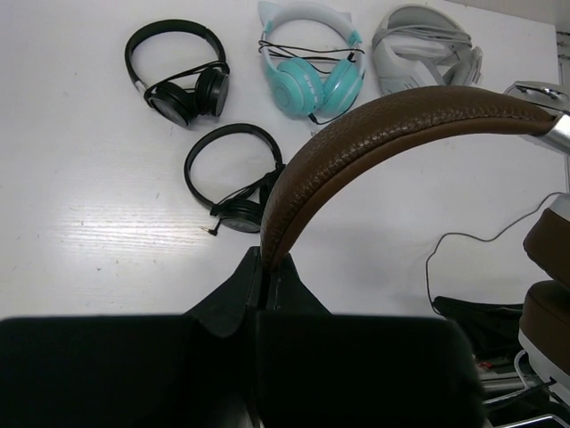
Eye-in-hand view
If depth is the z coordinate along the optical axis, pointing away from the lens, is the depth of the dark brown headband higher than that of the headphones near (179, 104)? no
Would a robot that believes the dark brown headband is further left than the headphones in this view be mistaken? yes
Suppose a depth-based mist overlay is applied to the picture. Which of the dark brown headband or the headphones would be hidden more by the mist? the headphones
If the headphones and the dark brown headband traded places, would the headphones then be on the left or right of the dark brown headband in the photo? right
